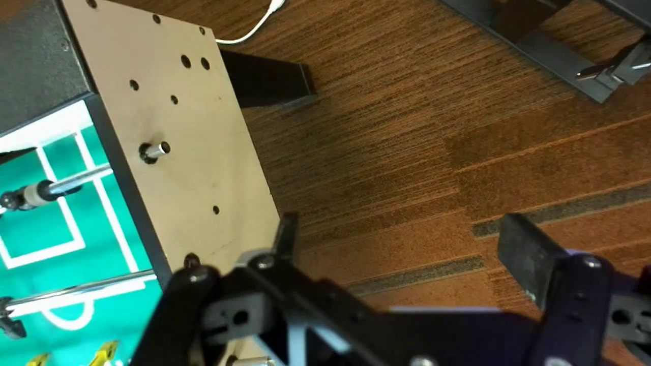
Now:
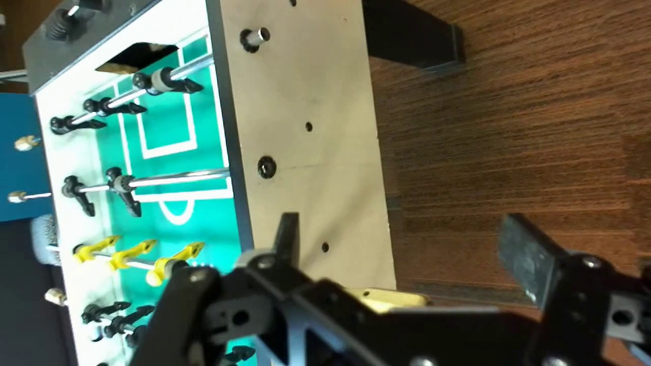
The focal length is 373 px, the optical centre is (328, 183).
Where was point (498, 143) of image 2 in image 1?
[358, 158]
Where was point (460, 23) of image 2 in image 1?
[304, 60]
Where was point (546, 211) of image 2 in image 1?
[406, 206]
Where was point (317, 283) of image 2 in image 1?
on the gripper
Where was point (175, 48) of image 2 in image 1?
[33, 148]
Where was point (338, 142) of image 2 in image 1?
[242, 212]
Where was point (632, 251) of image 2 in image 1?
[468, 222]
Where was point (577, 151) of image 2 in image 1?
[417, 155]
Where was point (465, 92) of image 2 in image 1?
[322, 119]
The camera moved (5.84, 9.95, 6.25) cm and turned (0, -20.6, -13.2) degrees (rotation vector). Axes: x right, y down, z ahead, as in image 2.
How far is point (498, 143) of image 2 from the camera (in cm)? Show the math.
Same point in image 1: (358, 158)
Lens distortion: small
Without the rotation = (358, 158) rotated by (0, 20.6, 13.2) degrees = (508, 180)
Disparity in y = 180 - 143 = 37 px
Pixels from centre = 180 - 183 = -3 px
Depth = (focal length * move down - pixels from centre * move ahead) / disparity = (373 * 9.95 - (-3) * 6.25) / 37 = (3711.35 - (-18.75)) / 37 = 3730.1 / 37 = 100.8 cm
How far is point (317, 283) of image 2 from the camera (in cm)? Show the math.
Same point in image 1: it moves with the camera, so can't triangulate
Estimated depth: about 9.8 cm
